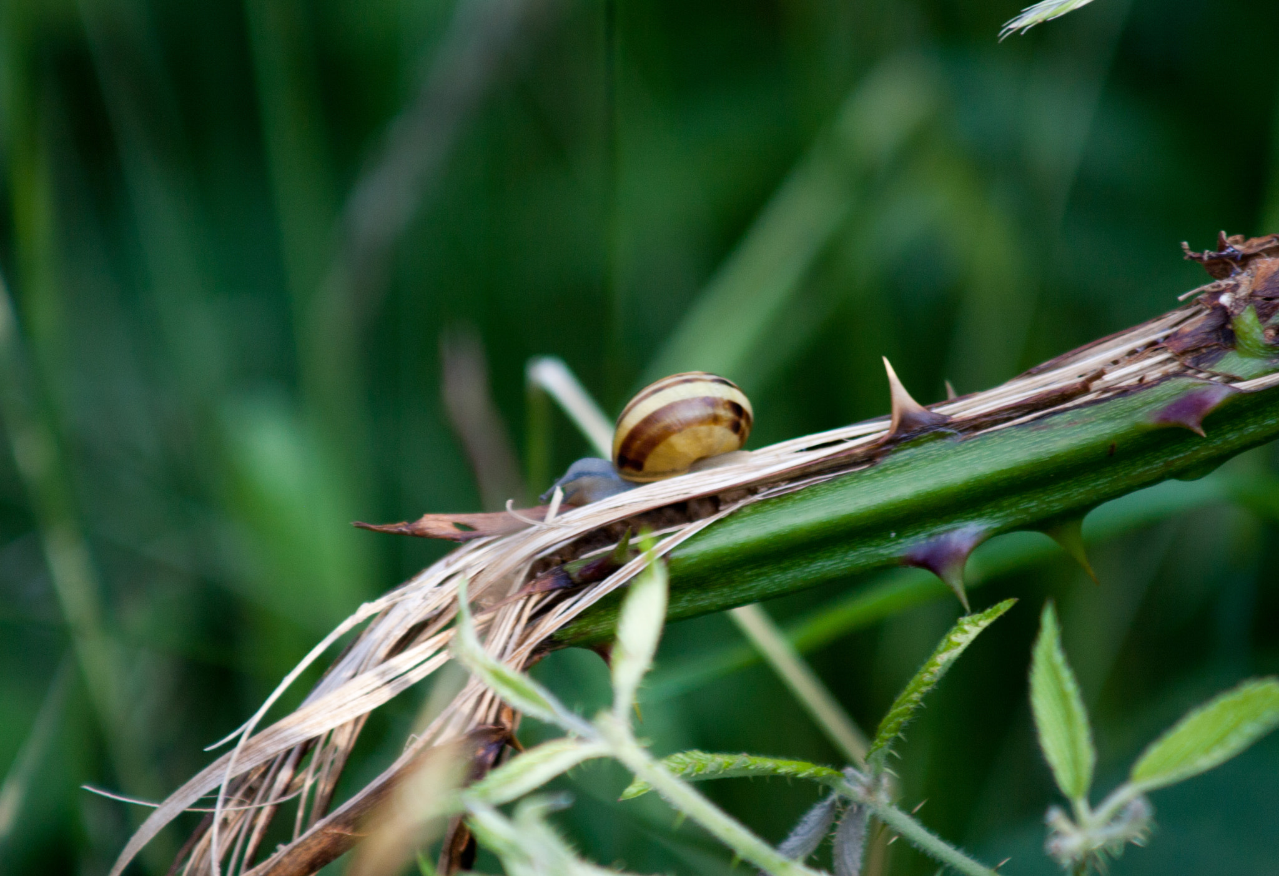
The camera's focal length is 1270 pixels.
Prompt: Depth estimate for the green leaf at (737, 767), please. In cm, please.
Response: around 16.2 cm

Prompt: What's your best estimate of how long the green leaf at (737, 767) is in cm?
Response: around 2.8 cm

